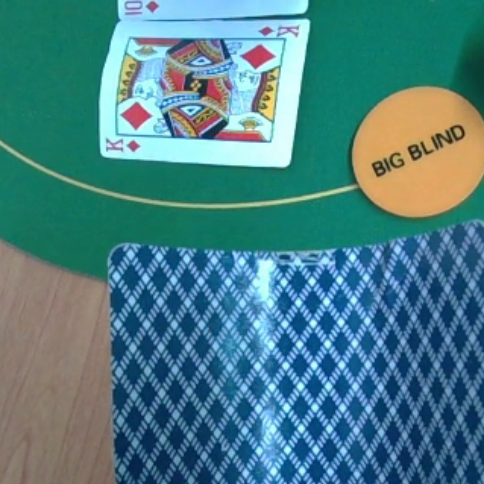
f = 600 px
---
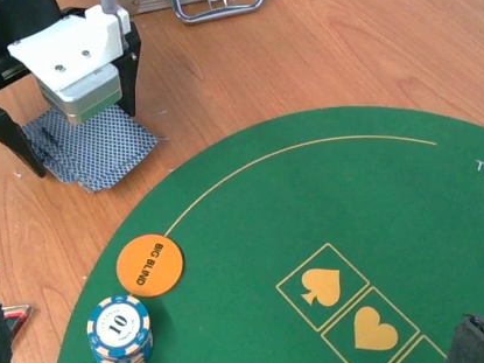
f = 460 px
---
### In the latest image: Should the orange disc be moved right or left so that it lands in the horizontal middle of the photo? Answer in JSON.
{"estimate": "right"}

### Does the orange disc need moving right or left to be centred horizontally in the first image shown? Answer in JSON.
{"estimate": "left"}

